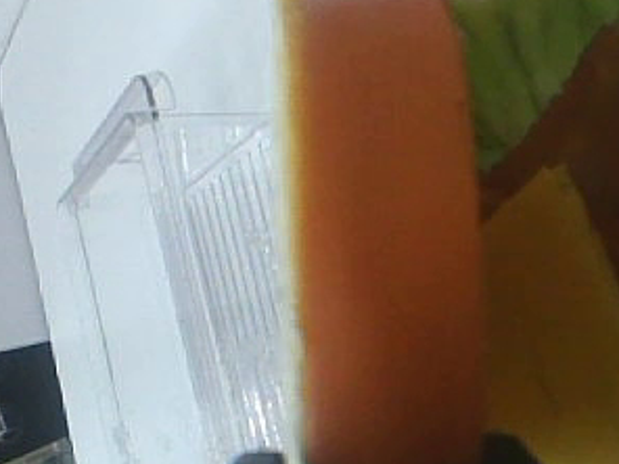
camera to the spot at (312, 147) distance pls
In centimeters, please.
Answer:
The depth is 10.0 cm.
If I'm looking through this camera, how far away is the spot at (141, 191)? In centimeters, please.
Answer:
Maybe 44.3 cm.
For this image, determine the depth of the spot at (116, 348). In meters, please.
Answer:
Close to 0.487 m.
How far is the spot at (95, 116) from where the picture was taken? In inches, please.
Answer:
21.7 in, roughly.
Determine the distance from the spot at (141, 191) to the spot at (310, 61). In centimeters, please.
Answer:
About 34.8 cm, straight-line.
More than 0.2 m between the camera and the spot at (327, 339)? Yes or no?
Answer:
no
